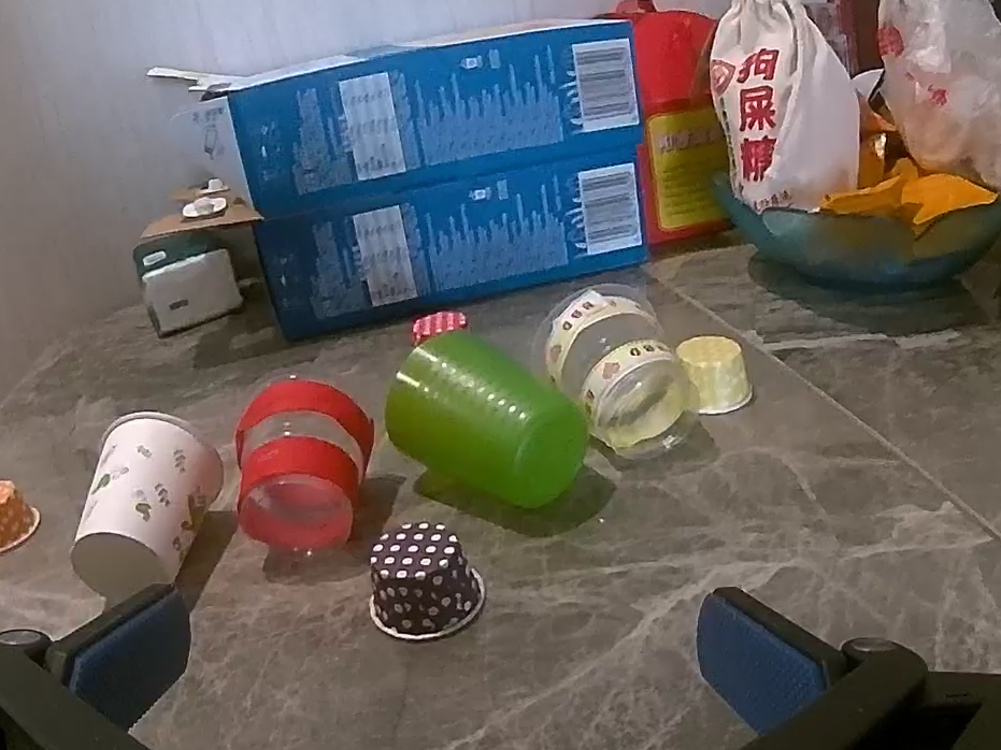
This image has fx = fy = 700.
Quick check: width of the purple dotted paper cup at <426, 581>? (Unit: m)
0.048m
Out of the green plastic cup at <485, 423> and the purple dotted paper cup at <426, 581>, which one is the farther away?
the green plastic cup
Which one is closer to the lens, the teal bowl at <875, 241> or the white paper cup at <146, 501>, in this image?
the white paper cup
